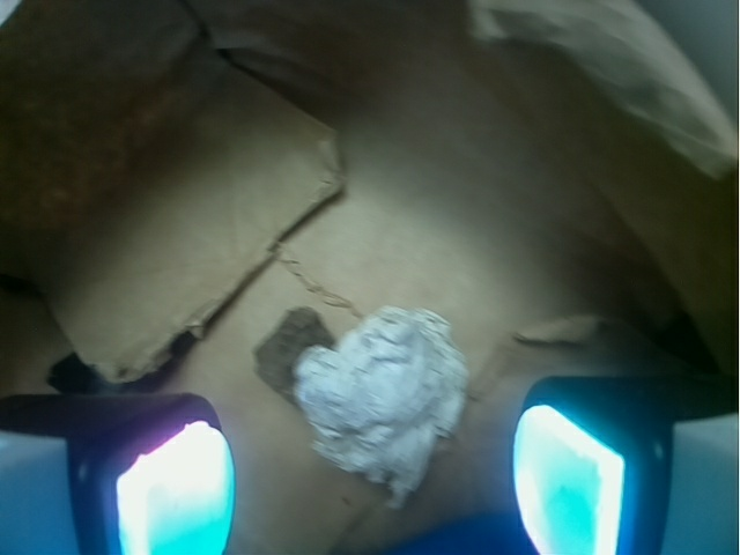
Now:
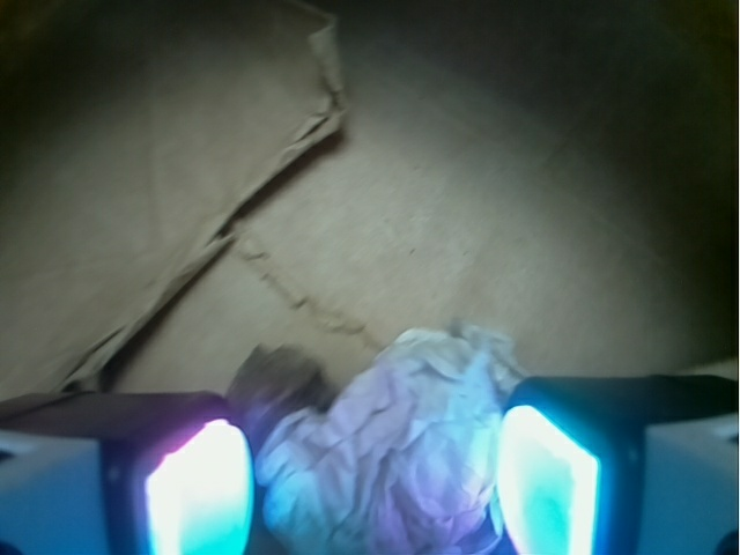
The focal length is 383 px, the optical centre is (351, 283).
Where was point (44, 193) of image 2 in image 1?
[167, 223]
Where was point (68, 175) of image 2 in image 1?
[182, 213]
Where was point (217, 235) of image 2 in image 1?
[269, 249]
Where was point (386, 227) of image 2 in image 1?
[367, 246]
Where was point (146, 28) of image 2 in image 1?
[227, 124]
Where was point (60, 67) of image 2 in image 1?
[173, 145]
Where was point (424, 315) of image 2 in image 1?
[387, 297]
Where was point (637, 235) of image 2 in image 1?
[521, 250]
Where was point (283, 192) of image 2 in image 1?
[308, 225]
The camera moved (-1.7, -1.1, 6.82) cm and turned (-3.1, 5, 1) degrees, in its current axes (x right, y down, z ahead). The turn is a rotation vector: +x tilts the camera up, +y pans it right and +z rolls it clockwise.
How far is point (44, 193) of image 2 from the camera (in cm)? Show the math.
Same point in image 1: (167, 223)
Lens distortion: too large to triangulate
Depth ≈ 10.1 cm
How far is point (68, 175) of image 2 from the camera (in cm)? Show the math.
Same point in image 1: (182, 213)
Lens distortion: too large to triangulate
Depth ≈ 10.2 cm
